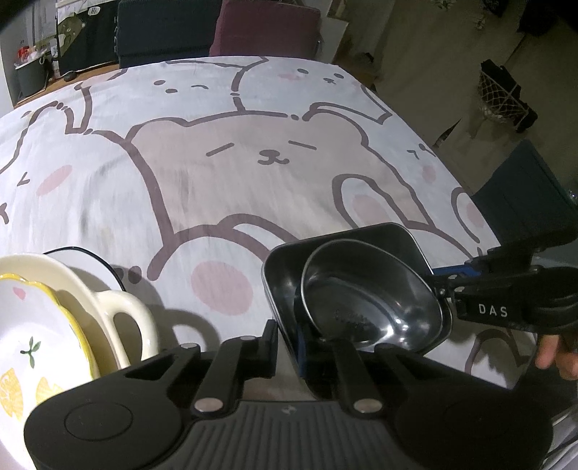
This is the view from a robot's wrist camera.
> What depth does the camera see the point at x=406, y=417 at? Reply in plain English.
5.2 cm, roughly.
> What depth does the camera see the point at x=475, y=209 at? Reply in plain English.
35.7 cm, roughly.
> What depth does the camera see the point at x=249, y=205 at? Reply in plain English.
24.3 cm, roughly.
> What depth does the camera see the point at x=273, y=51 at? Reply in plain English.
143.5 cm, roughly.
> What depth does the camera see the point at x=237, y=379 at? Reply in plain English.
7.6 cm, roughly.
> What depth does the camera see the point at x=486, y=104 at? Reply in plain English.
109.9 cm, roughly.
> Please report the distance between the lens and the point at x=67, y=348. Reply in plain English.
Somewhere near 11.7 cm.
> How distant is the point at x=273, y=51 from the point at x=406, y=417? Reply in plain English.
204.0 cm or so.
